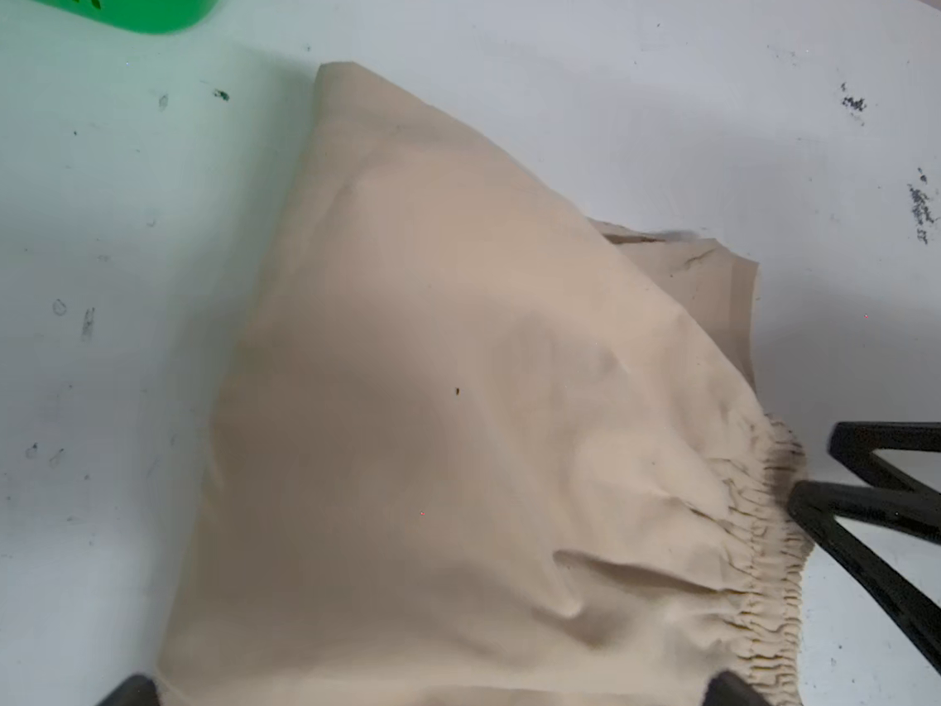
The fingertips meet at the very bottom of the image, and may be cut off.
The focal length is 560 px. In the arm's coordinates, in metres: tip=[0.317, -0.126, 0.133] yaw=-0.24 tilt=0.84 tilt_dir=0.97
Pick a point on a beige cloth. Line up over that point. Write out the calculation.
Beige cloth: pixel (494, 550)
Going straight down, the gripper lands at: (328, 648)
Error right in the image: about 0.051 m
Error up in the image: about 0.026 m
Image right, in the arm's axes = (cos(yaw), sin(yaw)) = (cos(-0.24), sin(-0.24)) = (0.971, -0.238)
Image up, in the arm's axes = (-sin(yaw), cos(yaw)) = (0.238, 0.971)
Move = error right * image right + error up * image up = 0.051 * (0.971, -0.238) + 0.026 * (0.238, 0.971) = (0.056, 0.013) m
New position = tip + move = (0.317, -0.126) + (0.056, 0.013) = (0.373, -0.113) m
Length of the move = sqrt(0.056^2 + 0.013^2) = 0.057 m
Lined up before the move (within 0.02 m)? 0.057 >= 0.02, so no
